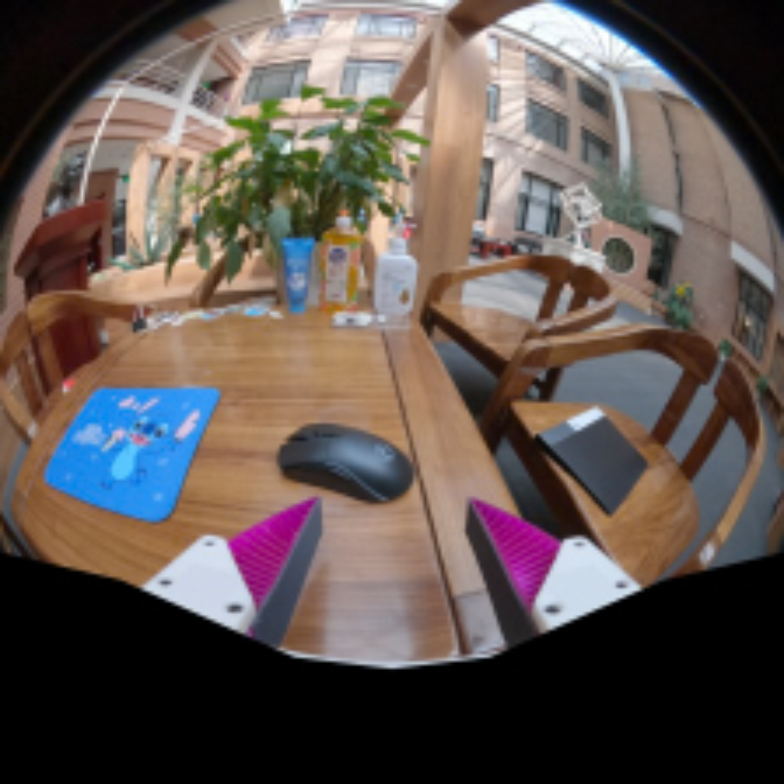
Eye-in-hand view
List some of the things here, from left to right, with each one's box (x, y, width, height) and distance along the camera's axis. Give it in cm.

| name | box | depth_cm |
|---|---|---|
| black computer mouse | [276, 424, 137, 80] | 24.6 |
| blue tube | [284, 238, 31, 74] | 55.6 |
| yellow liquid bottle | [318, 214, 42, 98] | 54.5 |
| white pump bottle | [374, 217, 46, 105] | 58.7 |
| wooden chair | [420, 256, 196, 143] | 104.9 |
| black notebook | [539, 406, 109, 108] | 56.4 |
| white cube sculpture | [542, 182, 64, 91] | 427.7 |

